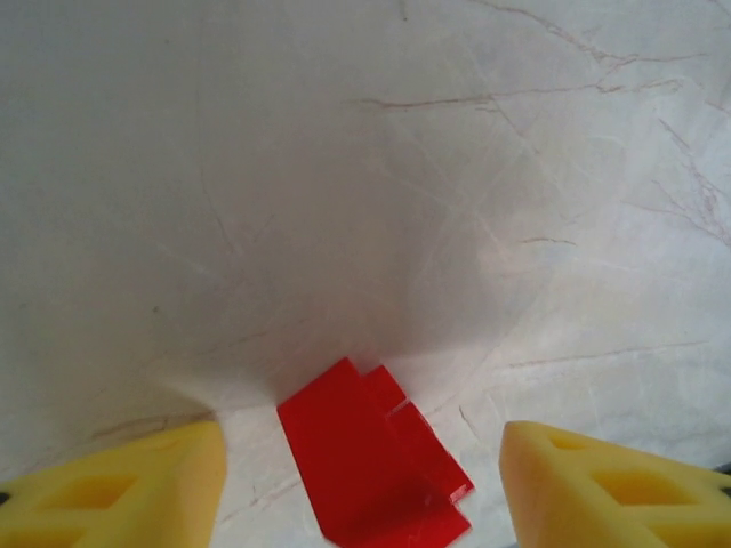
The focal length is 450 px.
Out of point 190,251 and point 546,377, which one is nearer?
point 190,251

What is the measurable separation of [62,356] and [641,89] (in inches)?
4.95

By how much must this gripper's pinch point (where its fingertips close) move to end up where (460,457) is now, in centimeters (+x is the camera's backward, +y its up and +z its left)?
(-4.3, -2.0, -3.0)

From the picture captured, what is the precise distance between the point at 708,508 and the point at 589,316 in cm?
7.6

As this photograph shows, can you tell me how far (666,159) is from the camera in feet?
0.36

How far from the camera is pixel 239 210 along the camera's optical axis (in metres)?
0.07

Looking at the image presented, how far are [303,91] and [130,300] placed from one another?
0.04 m

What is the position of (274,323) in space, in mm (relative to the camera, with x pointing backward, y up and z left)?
(-87, -9, 16)

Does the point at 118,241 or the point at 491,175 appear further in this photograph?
the point at 491,175

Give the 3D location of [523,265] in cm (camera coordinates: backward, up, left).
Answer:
(-10.8, 0.2, -4.0)

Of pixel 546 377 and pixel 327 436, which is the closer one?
pixel 327 436

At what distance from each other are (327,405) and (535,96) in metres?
0.07

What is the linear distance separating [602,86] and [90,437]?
0.402 ft

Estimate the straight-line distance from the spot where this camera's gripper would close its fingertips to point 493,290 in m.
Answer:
0.05

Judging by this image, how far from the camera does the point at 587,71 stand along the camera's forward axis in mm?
89

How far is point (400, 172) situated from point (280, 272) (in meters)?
0.03

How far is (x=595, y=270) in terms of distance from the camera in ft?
0.39

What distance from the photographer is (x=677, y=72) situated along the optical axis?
99 mm

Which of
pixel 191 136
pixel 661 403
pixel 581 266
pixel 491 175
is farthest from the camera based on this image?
pixel 661 403

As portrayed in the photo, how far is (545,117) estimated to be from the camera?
90 mm

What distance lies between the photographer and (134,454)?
7.4cm

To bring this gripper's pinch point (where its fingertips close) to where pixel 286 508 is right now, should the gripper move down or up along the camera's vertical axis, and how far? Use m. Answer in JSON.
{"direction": "down", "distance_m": 0.024}

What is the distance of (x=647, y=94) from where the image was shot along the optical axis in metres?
0.10

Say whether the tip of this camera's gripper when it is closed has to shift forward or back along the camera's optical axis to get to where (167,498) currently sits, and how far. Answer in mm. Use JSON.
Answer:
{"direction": "back", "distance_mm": 25}

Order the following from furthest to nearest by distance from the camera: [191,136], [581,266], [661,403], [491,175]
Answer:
[661,403]
[581,266]
[491,175]
[191,136]

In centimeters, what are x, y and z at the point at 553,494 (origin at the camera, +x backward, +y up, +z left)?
(-7.0, -3.5, -3.1)

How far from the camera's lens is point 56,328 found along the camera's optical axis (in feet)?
0.23
